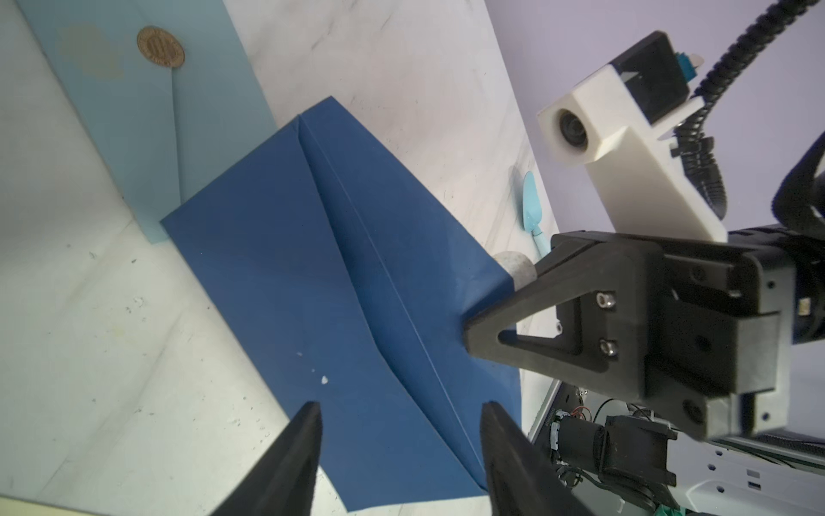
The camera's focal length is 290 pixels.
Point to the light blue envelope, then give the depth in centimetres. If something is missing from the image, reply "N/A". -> (134, 134), 18.3 centimeters
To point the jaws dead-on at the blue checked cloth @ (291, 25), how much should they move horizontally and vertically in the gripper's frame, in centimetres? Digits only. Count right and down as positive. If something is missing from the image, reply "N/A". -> N/A
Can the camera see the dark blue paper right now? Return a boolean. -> true
